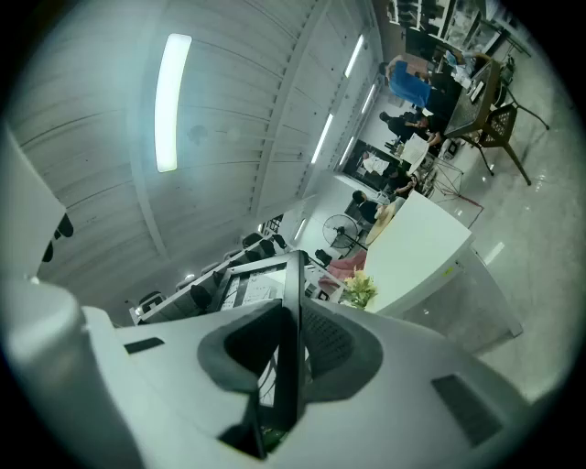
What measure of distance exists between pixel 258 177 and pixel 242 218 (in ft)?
3.13

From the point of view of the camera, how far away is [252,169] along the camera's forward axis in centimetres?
235.8

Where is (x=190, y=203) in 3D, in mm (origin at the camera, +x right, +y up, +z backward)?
(-1492, 415, -1738)

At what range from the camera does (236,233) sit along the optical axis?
276.0cm

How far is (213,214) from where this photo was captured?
2.24 meters

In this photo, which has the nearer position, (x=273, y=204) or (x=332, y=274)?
(x=332, y=274)

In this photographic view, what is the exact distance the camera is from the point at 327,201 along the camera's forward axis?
5035mm

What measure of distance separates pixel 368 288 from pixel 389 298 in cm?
12.1

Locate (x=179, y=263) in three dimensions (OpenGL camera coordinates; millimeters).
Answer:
(-1867, -521, -1886)

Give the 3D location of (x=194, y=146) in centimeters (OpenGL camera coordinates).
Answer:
(-118.6, 104.3, -130.2)

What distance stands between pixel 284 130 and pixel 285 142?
0.27 m

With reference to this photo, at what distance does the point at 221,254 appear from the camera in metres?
2.75

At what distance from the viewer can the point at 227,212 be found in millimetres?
2489

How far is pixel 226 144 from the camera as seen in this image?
1.65 m

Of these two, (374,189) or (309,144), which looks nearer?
(309,144)

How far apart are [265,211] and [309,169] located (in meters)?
1.95

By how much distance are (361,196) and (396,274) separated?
74.99 inches

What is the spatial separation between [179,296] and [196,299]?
184mm

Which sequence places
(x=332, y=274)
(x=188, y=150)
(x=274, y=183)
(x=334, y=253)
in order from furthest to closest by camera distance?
1. (x=334, y=253)
2. (x=274, y=183)
3. (x=332, y=274)
4. (x=188, y=150)

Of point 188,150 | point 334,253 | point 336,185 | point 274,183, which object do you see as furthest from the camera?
point 334,253

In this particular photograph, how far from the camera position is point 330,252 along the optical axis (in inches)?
229.58

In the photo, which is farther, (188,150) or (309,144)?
(309,144)

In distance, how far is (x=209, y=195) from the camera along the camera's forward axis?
1939mm
